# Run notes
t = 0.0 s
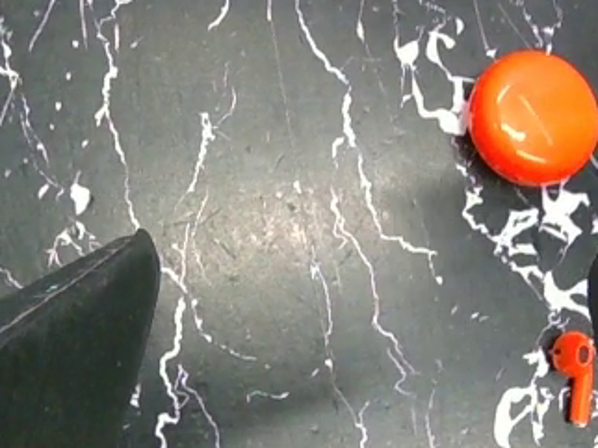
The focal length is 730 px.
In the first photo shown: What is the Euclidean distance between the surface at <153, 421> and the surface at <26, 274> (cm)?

They're about 5.9 centimetres apart.

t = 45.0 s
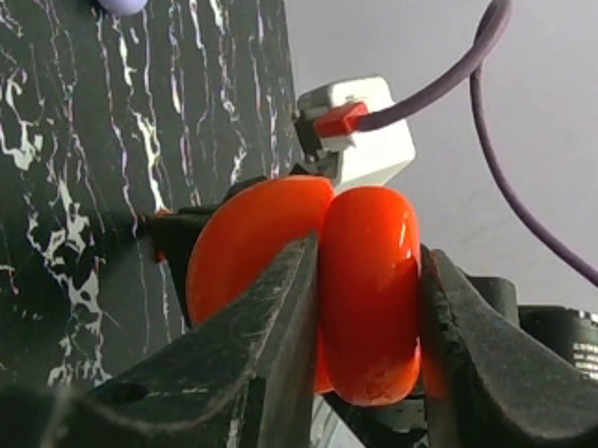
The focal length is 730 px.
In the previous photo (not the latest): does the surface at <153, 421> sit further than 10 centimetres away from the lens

Yes.

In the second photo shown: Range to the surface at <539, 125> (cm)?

About 81.8 centimetres from the camera.

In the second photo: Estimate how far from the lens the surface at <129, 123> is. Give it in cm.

Roughly 44.0 centimetres from the viewpoint.

